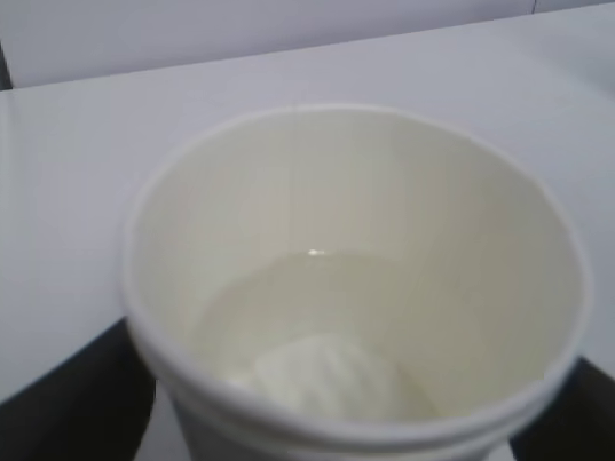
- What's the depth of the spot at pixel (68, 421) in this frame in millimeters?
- Around 85 mm
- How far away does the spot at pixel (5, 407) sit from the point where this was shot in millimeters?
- Around 84 mm
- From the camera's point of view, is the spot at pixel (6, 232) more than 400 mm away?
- No
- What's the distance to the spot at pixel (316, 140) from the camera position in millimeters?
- Around 120 mm
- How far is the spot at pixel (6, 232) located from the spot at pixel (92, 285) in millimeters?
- Around 44 mm
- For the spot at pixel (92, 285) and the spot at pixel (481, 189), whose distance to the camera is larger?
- The spot at pixel (92, 285)
